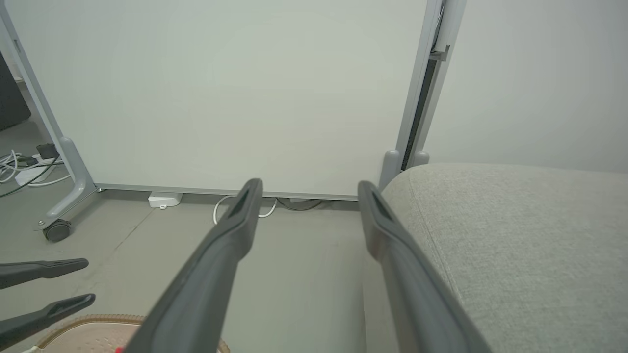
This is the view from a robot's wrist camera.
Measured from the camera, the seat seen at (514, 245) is 22 centimeters away.
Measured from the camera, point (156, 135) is 67 centimeters away.
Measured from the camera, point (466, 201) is 29 centimeters away.
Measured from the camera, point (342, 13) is 50 centimeters away.
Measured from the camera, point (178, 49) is 55 centimeters away.
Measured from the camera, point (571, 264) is 19 centimeters away.
